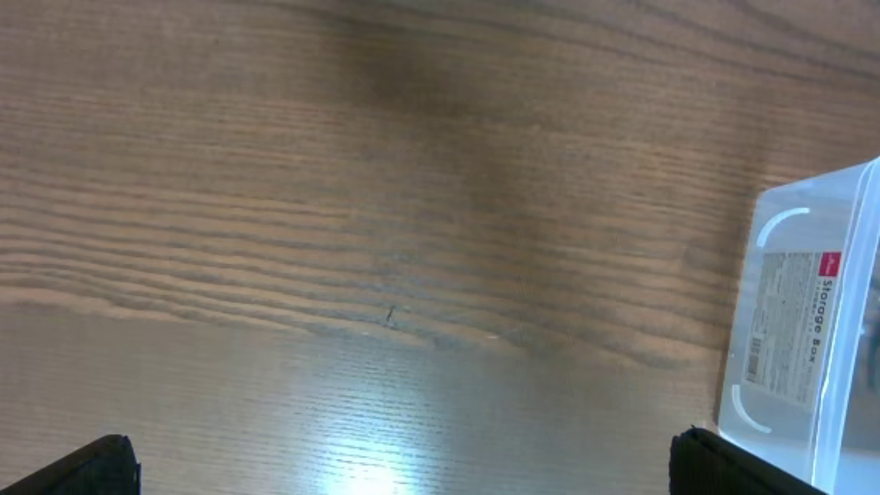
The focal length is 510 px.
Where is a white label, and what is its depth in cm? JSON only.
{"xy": [795, 301], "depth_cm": 25.3}
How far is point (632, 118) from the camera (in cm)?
31.4
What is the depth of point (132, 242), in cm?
31.3
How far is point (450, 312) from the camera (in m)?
0.319
